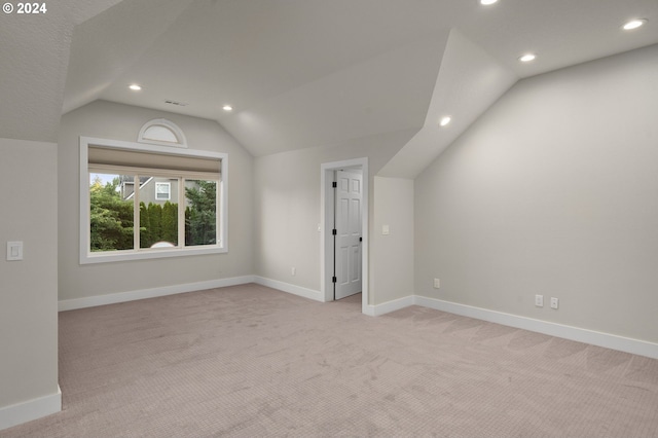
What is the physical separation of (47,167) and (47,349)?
1200mm

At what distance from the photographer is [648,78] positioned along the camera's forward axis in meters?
3.30

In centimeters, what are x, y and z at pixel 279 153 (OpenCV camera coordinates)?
(-86, -112, 615)

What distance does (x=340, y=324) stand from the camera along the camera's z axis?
4289mm

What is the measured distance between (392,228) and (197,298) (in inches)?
123

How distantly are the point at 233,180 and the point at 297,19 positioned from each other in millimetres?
4058

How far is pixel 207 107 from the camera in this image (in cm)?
531

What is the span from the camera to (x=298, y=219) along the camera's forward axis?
19.1ft

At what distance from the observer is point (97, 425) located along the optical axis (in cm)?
228

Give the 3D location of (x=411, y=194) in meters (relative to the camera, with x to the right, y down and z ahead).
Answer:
(1.20, -0.35, 5.17)

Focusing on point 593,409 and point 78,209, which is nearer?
point 593,409

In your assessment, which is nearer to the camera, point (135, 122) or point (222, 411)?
point (222, 411)

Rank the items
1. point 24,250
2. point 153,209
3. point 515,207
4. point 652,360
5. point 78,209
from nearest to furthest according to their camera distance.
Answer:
1. point 24,250
2. point 652,360
3. point 515,207
4. point 78,209
5. point 153,209

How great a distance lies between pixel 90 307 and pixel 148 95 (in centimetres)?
302

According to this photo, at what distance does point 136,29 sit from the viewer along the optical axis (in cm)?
229

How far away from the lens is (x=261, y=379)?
2.89 metres

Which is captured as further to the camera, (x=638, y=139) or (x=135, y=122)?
(x=135, y=122)

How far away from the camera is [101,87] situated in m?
3.97

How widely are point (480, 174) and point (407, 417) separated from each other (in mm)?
3118

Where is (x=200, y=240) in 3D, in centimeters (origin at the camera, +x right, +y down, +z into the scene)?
(-226, 37, 633)

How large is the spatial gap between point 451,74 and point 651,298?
2787mm

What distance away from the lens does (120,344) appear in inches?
144

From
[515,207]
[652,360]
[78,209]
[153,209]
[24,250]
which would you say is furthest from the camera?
[153,209]
